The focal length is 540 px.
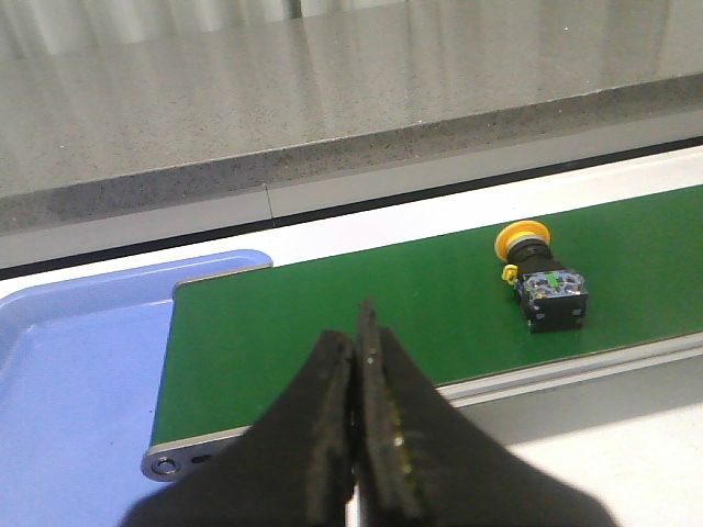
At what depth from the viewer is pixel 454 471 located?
0.064 meters

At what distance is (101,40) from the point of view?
111.2cm

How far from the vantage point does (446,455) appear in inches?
2.64

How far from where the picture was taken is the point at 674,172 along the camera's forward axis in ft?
2.020

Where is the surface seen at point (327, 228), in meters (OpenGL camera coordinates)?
(-0.027, 0.011, -0.601)

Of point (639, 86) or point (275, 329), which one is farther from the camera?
point (639, 86)

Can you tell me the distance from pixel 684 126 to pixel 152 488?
678mm

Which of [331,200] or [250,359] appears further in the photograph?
[331,200]

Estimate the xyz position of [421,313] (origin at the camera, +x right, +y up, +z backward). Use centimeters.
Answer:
(4.7, -5.1, -37.0)

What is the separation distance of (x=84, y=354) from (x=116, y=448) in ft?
0.387

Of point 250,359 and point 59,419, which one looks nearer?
point 250,359

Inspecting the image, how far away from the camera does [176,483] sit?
0.204ft

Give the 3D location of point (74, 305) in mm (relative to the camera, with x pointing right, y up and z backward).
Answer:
(-260, -62, -507)

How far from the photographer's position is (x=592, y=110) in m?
0.606

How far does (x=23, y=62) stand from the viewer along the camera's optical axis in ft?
3.431

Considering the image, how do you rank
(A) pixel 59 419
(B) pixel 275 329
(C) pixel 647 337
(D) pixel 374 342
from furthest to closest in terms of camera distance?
1. (A) pixel 59 419
2. (B) pixel 275 329
3. (C) pixel 647 337
4. (D) pixel 374 342

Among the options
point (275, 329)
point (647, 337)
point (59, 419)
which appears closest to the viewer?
point (647, 337)

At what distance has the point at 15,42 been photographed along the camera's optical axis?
1088 millimetres

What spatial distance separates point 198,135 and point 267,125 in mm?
79

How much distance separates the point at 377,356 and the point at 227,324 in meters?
0.307

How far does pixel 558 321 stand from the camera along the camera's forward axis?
33.7 cm

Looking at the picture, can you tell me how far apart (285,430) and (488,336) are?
28.9cm

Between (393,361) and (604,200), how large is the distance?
0.563 meters
